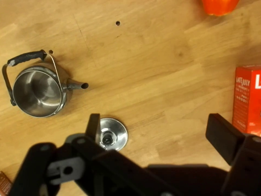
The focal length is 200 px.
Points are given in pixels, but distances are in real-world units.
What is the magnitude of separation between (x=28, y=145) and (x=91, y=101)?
206mm

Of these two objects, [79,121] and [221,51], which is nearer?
[221,51]

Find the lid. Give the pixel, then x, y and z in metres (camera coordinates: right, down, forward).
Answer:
[119,133], at (-0.028, 0.087, 0.481)

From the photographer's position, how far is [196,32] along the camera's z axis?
428 mm

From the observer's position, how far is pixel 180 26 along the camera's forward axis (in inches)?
16.70

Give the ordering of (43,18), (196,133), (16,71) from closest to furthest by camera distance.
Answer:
(43,18)
(16,71)
(196,133)

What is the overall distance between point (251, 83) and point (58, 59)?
1.309ft

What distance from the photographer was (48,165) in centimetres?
9.1

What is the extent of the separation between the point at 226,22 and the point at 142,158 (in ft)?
1.199

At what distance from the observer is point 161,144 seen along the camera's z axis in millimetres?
504

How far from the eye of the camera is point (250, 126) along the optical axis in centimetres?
42.4

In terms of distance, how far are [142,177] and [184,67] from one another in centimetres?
40.1

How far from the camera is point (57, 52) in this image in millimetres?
431

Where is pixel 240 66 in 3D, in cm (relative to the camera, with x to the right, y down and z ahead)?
(23.6, -6.7, 44.5)

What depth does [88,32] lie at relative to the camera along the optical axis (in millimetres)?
421

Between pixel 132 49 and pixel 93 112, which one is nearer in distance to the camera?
pixel 132 49

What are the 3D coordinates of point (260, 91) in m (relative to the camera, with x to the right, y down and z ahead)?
(0.252, -0.011, 0.402)

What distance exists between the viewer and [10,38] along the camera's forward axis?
0.419 metres
